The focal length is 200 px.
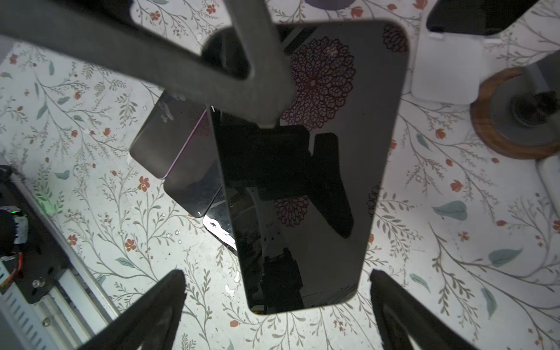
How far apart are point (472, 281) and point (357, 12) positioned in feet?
1.034

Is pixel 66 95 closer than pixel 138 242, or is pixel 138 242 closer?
pixel 138 242

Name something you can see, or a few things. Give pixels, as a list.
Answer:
- phone [348,181]

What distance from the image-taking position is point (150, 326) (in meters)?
0.071

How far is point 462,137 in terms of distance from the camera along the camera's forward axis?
0.216 metres

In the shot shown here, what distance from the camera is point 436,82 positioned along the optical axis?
0.725 ft

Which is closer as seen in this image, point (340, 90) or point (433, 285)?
point (340, 90)

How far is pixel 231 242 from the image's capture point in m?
0.237

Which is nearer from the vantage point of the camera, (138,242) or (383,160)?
(383,160)

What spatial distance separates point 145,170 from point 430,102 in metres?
0.369

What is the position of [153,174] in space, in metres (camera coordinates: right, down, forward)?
(-0.165, 0.006, 0.259)

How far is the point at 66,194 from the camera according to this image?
11.21 inches

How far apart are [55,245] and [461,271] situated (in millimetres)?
505

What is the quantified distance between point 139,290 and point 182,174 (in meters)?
0.152

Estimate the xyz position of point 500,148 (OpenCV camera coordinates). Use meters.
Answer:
(0.233, -0.021, 0.204)

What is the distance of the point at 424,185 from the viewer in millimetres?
217

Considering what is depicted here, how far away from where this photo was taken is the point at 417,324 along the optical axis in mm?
64

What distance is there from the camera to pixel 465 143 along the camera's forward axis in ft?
0.705
